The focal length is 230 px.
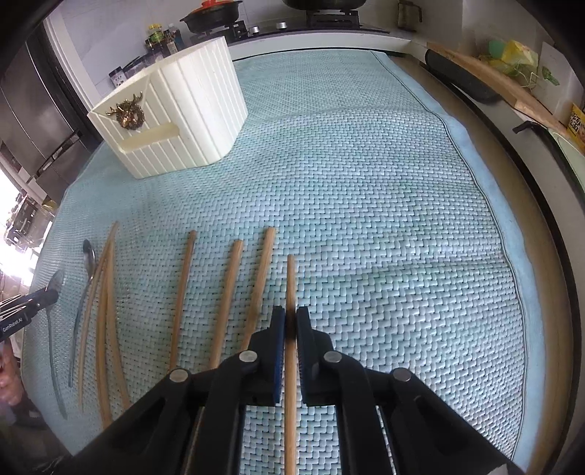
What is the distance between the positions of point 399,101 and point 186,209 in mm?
328

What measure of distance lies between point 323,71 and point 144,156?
358 mm

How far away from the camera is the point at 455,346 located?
0.111 meters

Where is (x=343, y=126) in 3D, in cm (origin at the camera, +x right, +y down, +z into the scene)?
(6.1, -14.4, 22.2)

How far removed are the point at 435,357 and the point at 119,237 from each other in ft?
1.039

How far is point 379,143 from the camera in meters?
0.206

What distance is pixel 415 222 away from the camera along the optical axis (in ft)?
0.523

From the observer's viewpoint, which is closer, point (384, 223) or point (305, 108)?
point (384, 223)

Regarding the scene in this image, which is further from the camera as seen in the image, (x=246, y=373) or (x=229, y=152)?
(x=229, y=152)

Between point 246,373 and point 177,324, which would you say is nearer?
point 246,373

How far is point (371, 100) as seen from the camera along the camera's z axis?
0.255 meters

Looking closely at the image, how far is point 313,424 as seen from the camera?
107mm

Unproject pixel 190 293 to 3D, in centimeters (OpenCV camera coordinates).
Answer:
(-7.6, 3.1, 16.0)

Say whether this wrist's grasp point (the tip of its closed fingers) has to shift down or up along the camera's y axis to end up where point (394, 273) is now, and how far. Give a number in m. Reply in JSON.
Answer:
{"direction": "up", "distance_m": 0.022}

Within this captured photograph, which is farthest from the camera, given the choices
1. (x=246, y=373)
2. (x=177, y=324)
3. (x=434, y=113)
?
(x=434, y=113)

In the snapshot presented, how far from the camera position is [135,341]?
0.144m

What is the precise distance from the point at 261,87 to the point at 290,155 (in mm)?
225

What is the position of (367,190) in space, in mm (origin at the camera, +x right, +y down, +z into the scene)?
(68, -54, 180)

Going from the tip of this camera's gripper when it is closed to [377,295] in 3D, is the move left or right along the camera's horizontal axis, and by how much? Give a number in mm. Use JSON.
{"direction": "right", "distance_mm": 57}

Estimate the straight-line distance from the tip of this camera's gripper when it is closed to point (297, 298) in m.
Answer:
0.019

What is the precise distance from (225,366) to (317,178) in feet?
0.551

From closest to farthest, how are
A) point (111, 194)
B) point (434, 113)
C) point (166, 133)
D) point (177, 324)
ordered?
point (177, 324), point (166, 133), point (434, 113), point (111, 194)

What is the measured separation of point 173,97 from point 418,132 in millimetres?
264

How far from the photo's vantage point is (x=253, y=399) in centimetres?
6.4

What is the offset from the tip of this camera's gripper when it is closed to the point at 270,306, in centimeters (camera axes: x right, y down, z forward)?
(-1.4, -0.1, 1.7)

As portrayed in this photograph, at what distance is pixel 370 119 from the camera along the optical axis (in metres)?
0.219

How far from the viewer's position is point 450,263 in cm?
13.9
